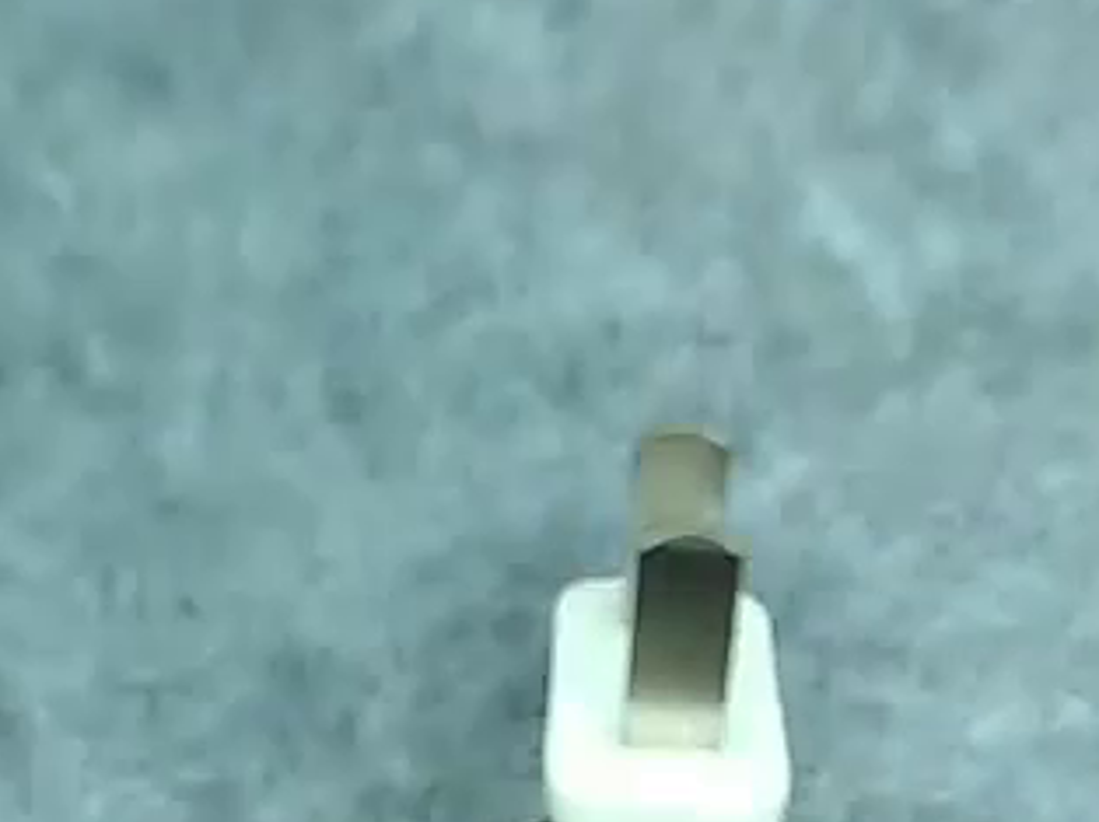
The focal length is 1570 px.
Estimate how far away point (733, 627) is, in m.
0.09
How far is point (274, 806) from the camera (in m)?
0.13
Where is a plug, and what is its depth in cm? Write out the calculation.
Location: (670, 739)
Opposite edges: (546, 786), (789, 761)
Size in pixels = sqrt((789 - 546)^2 + (786 - 761)^2) = 244 px
Physical size ≈ 1.5 cm
Depth = focal length * physical size / size in pixels = 1570 * 1.5 / 244 = 9.7 cm
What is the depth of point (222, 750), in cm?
12.8
